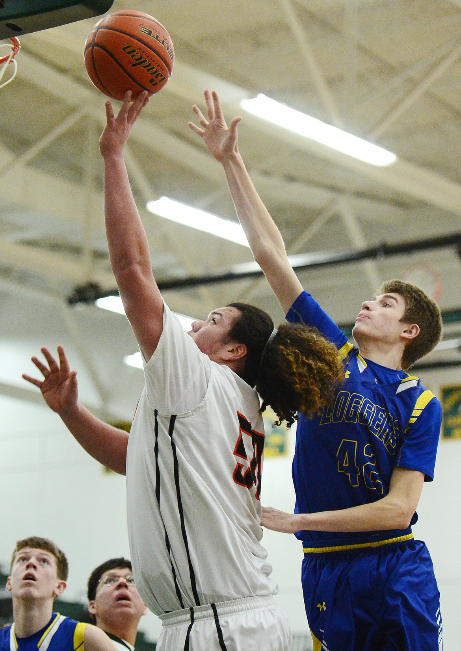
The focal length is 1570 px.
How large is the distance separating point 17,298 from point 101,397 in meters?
3.89

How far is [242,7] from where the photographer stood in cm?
1925

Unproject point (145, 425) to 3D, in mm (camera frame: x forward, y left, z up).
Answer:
(5485, 298, -349)

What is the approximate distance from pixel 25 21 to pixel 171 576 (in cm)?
222

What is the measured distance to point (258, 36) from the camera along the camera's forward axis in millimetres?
20249

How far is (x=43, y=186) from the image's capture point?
2504cm

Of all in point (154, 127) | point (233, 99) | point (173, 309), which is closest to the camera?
point (233, 99)

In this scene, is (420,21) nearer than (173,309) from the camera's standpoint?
Yes

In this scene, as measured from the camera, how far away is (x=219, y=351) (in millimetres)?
6168

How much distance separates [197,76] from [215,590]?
12552mm

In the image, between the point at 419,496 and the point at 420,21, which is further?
the point at 420,21

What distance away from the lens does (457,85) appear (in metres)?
21.2

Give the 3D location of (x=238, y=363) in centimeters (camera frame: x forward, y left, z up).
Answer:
(621, -3, -15)

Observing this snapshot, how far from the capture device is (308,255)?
74.4 ft

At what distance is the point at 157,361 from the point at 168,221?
68.9ft

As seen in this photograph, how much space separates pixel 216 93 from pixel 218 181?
19435mm

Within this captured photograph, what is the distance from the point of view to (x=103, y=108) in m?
22.7

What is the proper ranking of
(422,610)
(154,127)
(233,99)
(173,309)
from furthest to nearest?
(173,309) → (154,127) → (233,99) → (422,610)

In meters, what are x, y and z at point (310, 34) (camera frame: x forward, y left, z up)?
(20.10, -1.03, 3.72)

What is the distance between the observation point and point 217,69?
71.2 ft

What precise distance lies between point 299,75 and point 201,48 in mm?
1454

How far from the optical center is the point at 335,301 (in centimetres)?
3145

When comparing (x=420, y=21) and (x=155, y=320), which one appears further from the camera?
(x=420, y=21)
